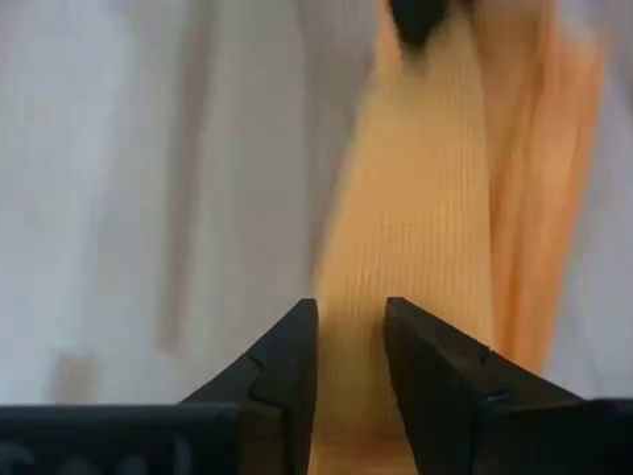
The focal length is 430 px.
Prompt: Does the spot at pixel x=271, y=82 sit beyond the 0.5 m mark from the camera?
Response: no

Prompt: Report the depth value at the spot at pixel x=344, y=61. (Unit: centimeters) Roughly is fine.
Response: approx. 22 cm

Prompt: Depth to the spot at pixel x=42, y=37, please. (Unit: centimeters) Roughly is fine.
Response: approx. 25 cm

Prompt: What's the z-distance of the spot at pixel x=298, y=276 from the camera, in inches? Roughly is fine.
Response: approx. 7 in

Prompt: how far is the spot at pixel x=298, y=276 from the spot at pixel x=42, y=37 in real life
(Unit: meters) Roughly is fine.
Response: approx. 0.22 m

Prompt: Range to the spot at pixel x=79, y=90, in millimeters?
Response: approx. 224 mm

